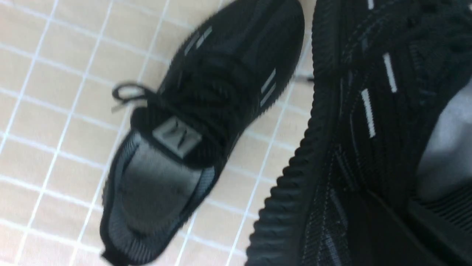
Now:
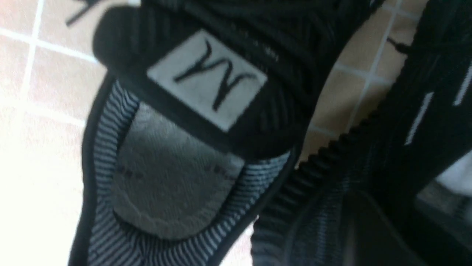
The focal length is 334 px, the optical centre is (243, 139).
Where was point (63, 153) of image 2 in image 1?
[78, 182]
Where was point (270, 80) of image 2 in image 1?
[203, 138]
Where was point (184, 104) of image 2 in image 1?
[165, 145]
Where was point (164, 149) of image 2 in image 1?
[147, 178]
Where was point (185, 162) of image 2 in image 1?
[159, 186]
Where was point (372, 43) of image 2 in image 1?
[274, 122]
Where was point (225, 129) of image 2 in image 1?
[182, 157]
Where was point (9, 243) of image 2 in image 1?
[29, 245]
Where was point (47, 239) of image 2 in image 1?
[58, 243]
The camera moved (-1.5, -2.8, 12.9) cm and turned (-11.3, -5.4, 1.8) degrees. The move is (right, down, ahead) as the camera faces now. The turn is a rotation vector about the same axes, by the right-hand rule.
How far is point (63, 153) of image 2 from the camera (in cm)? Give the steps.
Same point in image 1: (78, 182)
Lens distortion: small
Without the rotation = (78, 182) rotated by (11.3, 5.4, -1.8) degrees = (117, 120)
Shift in x = 117 - 63 = 54 px
Pixels from centre = 117 - 243 = -126 px
Depth = (focal length * move right - pixels from centre * move ahead) / shift = (334 * (-1.5) - (-126) * 12.9) / 54 = (-501 - (-1625.4)) / 54 = 1124.4 / 54 = 20.8 cm
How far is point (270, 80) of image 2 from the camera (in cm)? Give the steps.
Same point in image 1: (203, 138)
Lens distortion: small
Without the rotation = (203, 138) rotated by (11.3, 5.4, -1.8) degrees = (233, 72)
Shift in x = 233 - 270 = -37 px
Pixels from centre = 233 - 243 = -10 px
Depth = (focal length * move right - pixels from centre * move ahead) / shift = (334 * (-1.5) - (-10) * 12.9) / (-37) = (-501 - (-129)) / (-37) = -372 / (-37) = 10.1 cm
